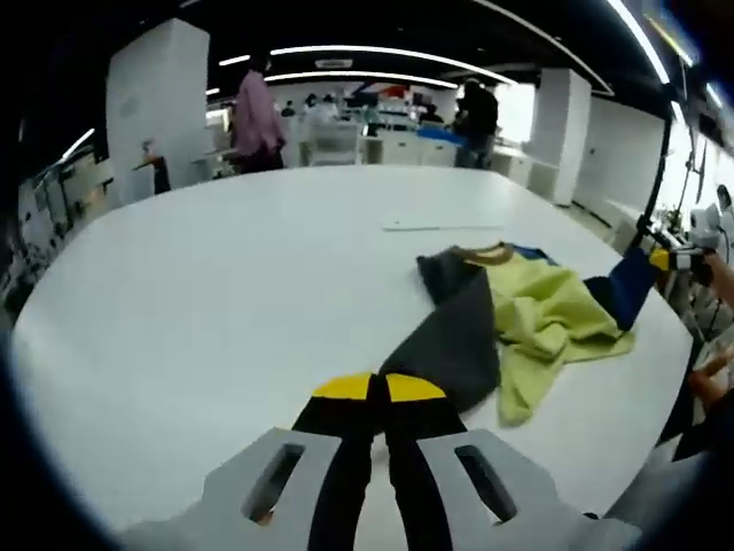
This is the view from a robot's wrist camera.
camera to pixel (319, 432) distance pls
A rough figure will do. Say it as you would aloud.
=> six centimetres
Please tell me the depth of pixel (288, 303) as seen from the camera. A rough figure will do. Say it as you would aloud.
=> thirty centimetres
Which one is more distant from the lens: pixel (337, 113) or pixel (451, 290)?
=> pixel (337, 113)
Report the point-to-point distance between pixel (451, 290) and pixel (337, 113). A rough figure will do. Say it as you would aloud.
=> six hundred nine centimetres
Tell me which of pixel (195, 420) and pixel (351, 90) sits nearer to the lens.
=> pixel (195, 420)
what is distance of pixel (329, 105) to the camera
A rough figure will do. Say it as you would aloud.
=> four hundred eighty-two centimetres
What's the as-the-crow-flies distance from pixel (329, 105) to pixel (351, 90)? A rough figure will do. Say it as you would aloud.
=> seventy-five centimetres
